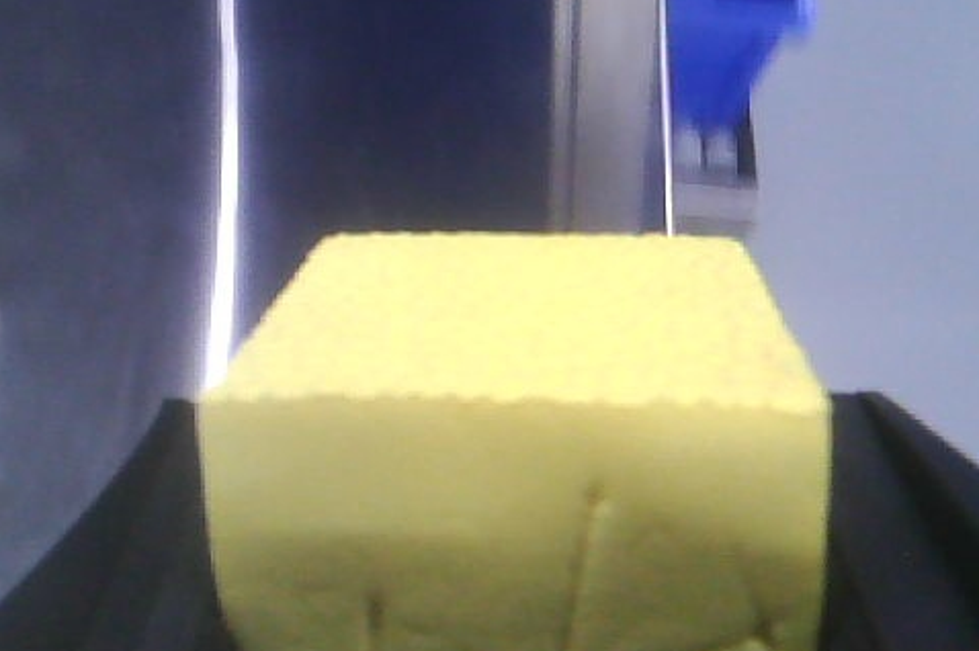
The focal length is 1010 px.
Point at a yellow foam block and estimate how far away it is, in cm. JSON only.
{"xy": [515, 469], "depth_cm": 7.8}
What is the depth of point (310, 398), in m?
0.078
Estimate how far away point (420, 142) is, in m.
0.335
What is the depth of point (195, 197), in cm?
32.0
